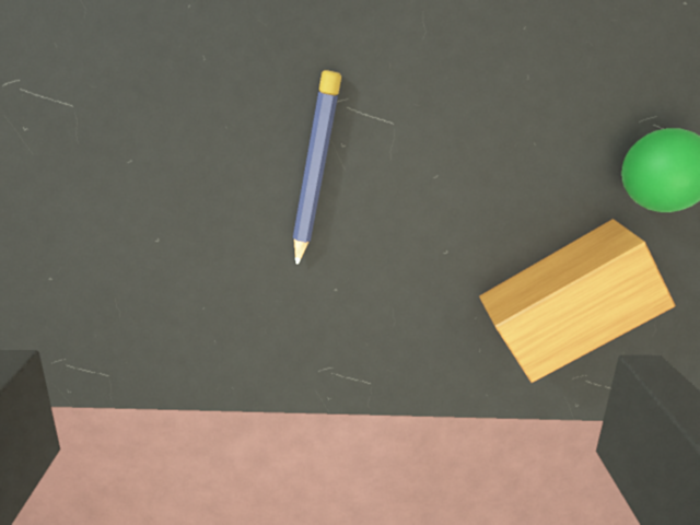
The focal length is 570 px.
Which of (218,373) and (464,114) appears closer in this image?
(464,114)

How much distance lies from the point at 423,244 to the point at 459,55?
0.097 meters

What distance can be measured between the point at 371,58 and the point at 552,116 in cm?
9.4

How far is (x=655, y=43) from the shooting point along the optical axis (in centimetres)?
26.9

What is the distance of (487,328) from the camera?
1.079ft

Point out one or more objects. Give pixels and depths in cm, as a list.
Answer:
- ball (664,170): 25.7 cm
- pencil (316,160): 27.7 cm
- block (578,299): 28.3 cm

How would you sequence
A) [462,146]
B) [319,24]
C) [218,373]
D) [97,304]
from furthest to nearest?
[218,373] > [97,304] > [462,146] > [319,24]

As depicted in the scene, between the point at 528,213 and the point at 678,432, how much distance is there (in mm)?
229

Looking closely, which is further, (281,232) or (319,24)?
(281,232)

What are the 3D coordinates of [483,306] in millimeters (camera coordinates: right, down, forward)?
(76, 25, 323)

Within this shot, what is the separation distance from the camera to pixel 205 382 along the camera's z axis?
0.337m

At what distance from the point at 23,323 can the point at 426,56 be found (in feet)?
0.850

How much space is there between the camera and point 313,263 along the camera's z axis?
1.011 feet

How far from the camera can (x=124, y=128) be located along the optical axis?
0.276 meters

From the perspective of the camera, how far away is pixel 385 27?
262 mm

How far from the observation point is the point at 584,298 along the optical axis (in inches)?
11.15

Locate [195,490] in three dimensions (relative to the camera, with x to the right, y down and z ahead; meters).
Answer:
(-0.399, 0.588, 1.465)

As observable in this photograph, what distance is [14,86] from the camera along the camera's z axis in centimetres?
26.7
